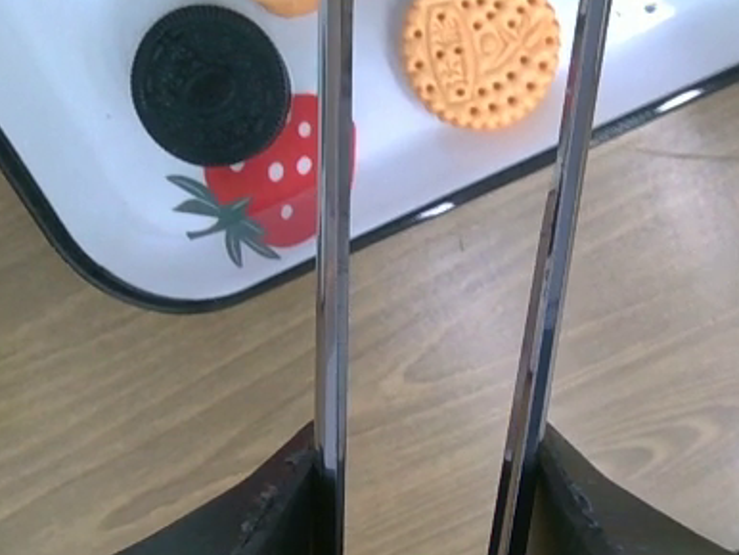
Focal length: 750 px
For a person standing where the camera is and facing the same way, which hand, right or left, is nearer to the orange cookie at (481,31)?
right
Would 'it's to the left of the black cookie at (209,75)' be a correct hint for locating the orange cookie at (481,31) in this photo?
no
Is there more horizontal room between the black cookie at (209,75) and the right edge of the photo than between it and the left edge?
yes
